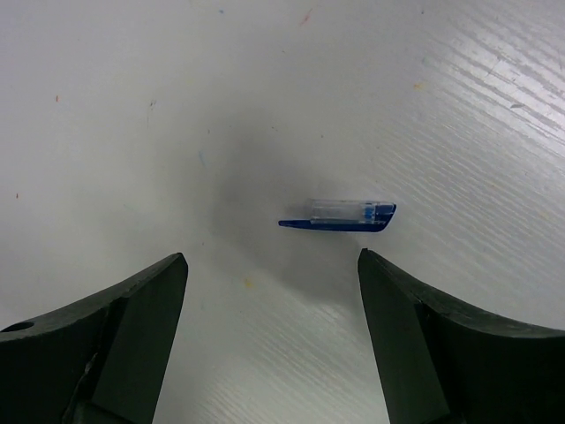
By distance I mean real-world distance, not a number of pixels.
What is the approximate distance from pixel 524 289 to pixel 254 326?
0.121 metres

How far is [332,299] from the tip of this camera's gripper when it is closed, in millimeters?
36

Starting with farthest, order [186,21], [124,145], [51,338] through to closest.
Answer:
[124,145] → [186,21] → [51,338]

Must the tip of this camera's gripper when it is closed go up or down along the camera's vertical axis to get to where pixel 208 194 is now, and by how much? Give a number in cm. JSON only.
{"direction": "up", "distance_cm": 2.9}

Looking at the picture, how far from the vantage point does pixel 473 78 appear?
13.0cm

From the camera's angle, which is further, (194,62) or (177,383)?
(177,383)

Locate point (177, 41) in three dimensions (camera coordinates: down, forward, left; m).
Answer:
(-0.078, 0.156, 0.048)

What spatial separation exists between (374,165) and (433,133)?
0.084ft

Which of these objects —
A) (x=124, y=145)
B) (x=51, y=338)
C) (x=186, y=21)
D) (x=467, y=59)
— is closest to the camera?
(x=51, y=338)

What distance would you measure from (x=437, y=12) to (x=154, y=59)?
0.122 metres

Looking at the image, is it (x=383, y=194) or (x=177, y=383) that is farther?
(x=177, y=383)

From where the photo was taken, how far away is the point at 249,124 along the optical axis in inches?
6.12

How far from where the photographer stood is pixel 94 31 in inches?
6.52

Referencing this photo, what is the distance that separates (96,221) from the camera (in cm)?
18.8

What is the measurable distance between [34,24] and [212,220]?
5.24 inches

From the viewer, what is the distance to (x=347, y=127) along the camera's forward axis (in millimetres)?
145

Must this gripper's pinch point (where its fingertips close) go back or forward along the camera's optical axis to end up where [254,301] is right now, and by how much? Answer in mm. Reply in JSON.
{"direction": "forward", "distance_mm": 23}

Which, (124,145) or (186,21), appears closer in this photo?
(186,21)

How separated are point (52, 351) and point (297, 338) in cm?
12.2

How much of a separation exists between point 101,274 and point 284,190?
0.118 metres

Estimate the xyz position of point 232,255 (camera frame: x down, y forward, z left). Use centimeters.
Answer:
(2.0, 17.1, 2.5)

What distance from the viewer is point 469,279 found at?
144mm

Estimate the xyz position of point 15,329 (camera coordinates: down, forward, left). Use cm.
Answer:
(2.5, 7.3, 5.7)

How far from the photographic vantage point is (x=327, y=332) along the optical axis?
0.166m

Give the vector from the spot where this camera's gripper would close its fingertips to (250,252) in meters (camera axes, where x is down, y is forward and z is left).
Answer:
(-0.001, 0.019, 0.011)

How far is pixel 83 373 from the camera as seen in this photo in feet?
0.243

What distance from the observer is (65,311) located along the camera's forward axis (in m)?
0.087
